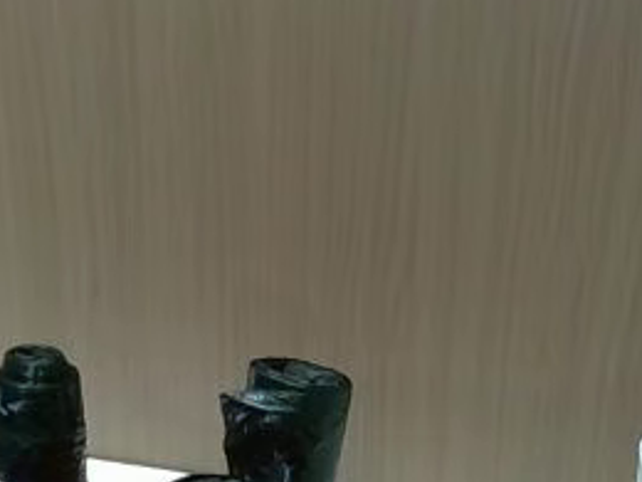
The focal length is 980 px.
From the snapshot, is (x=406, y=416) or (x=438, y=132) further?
(x=406, y=416)

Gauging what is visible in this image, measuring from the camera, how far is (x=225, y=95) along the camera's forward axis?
1.929ft

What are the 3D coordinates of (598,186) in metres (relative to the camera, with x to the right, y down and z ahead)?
(0.150, -0.028, 0.557)

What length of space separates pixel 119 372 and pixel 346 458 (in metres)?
0.165

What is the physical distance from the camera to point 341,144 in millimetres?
581

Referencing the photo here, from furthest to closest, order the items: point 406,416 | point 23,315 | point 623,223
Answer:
point 23,315
point 406,416
point 623,223

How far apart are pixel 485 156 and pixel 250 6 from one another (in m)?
0.159

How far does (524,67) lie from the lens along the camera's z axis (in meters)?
0.549

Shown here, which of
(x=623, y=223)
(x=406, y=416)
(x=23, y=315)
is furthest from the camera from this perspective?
(x=23, y=315)

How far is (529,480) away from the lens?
24.07 inches

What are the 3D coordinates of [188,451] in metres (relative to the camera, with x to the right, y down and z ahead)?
(-0.092, 0.145, 0.659)

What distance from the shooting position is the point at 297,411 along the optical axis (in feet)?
1.333

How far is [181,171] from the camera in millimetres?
607

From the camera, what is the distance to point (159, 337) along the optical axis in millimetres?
640

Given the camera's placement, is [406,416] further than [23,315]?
No

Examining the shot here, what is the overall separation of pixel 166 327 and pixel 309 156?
0.495ft

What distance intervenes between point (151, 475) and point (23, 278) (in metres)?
0.163

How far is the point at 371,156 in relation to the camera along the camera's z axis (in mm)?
579

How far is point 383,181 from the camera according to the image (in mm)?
581

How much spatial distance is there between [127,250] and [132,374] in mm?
88

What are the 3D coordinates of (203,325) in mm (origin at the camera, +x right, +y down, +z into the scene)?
(-77, 55, 631)

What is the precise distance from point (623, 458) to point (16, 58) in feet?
1.468

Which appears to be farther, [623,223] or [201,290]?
[201,290]
